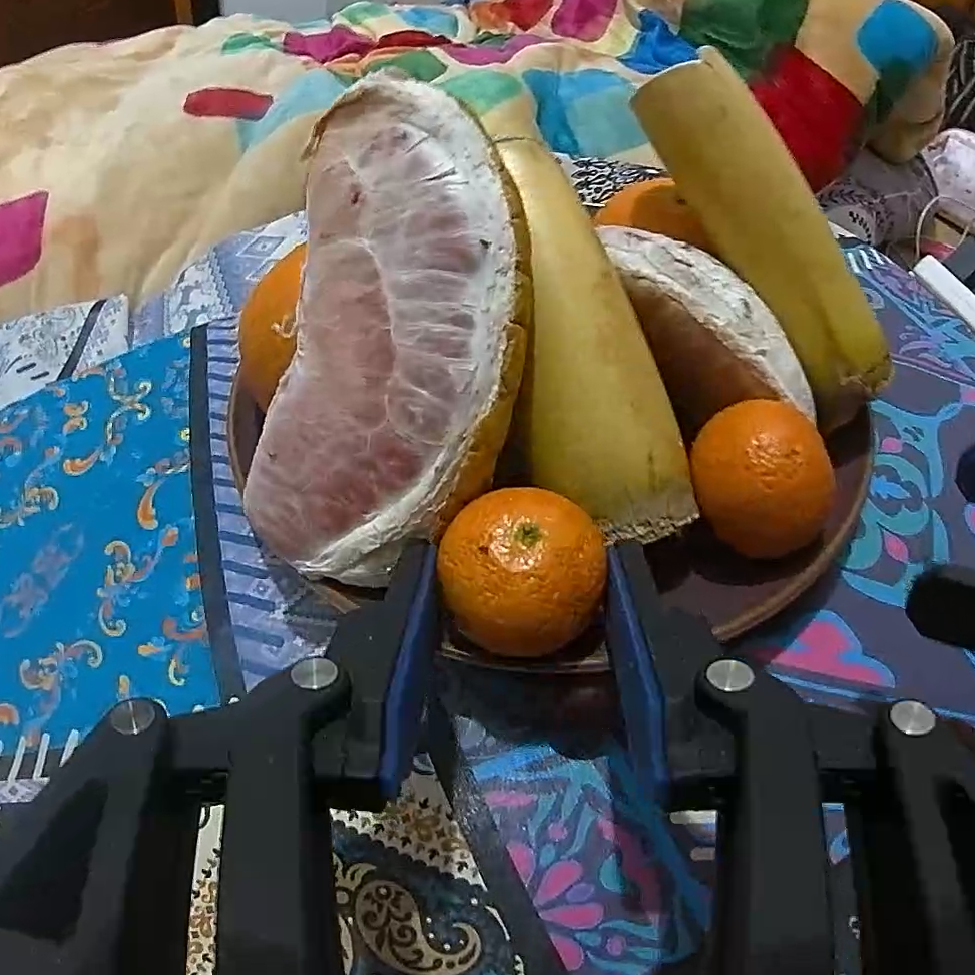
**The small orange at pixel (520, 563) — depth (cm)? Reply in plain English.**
The camera sees the small orange at pixel (520, 563) at a depth of 10.6 centimeters.

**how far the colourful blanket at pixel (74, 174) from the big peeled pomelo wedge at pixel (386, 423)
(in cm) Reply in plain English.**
The direct distance between the colourful blanket at pixel (74, 174) and the big peeled pomelo wedge at pixel (386, 423) works out to 45.0 centimeters.

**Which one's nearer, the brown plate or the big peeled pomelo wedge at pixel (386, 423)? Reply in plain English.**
Comparing how far the brown plate and the big peeled pomelo wedge at pixel (386, 423) are from the camera, the nearer is the big peeled pomelo wedge.

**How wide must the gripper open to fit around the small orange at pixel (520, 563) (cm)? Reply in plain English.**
A gripper closing on the small orange at pixel (520, 563) needs an opening of about 3.1 centimeters.

